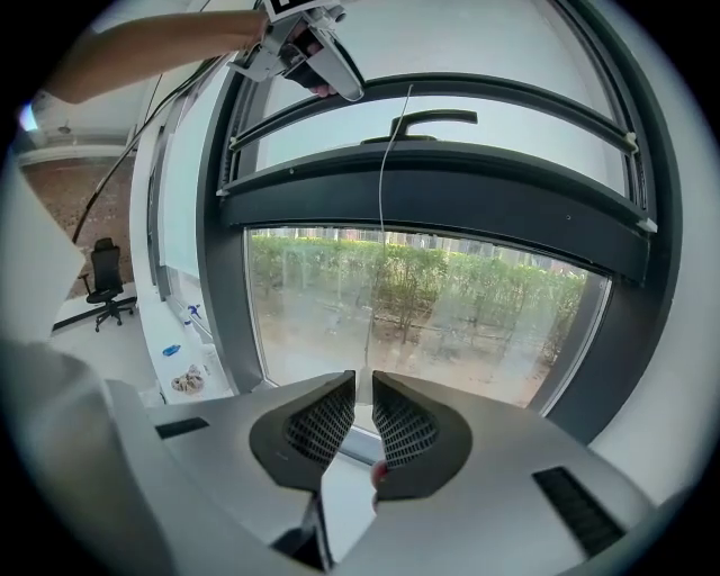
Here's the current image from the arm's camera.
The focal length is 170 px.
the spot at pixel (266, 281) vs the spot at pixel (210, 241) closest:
the spot at pixel (210, 241)
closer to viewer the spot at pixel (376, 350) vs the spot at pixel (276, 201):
the spot at pixel (276, 201)
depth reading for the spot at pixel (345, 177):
207 mm
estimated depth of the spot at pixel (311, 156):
201 mm
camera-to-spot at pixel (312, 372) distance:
476 mm
